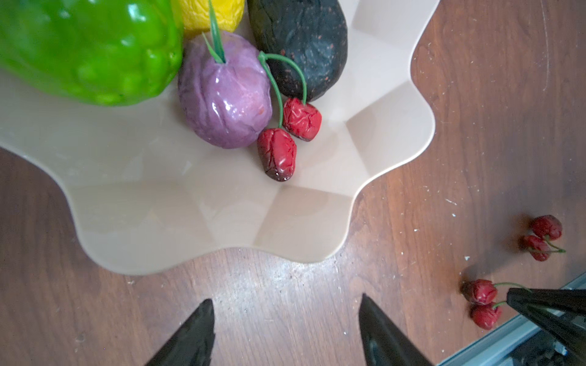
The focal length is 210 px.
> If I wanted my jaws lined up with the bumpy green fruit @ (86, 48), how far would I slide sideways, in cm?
left: 6.9 centimeters
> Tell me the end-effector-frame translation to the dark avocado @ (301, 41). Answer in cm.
right: 0.9 centimeters, up: 10.5 centimeters and forward: 7.5 centimeters
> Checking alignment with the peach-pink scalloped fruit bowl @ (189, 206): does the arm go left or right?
left
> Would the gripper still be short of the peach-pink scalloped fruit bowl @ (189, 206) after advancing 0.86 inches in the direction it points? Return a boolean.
true
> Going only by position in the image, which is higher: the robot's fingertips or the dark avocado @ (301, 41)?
the dark avocado @ (301, 41)
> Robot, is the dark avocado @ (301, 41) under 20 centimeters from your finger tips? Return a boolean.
true
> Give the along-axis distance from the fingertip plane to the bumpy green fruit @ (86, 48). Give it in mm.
24 millimeters
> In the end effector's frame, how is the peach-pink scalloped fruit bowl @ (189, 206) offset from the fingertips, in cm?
left: 5.7 centimeters, up: 2.4 centimeters and forward: 4.3 centimeters
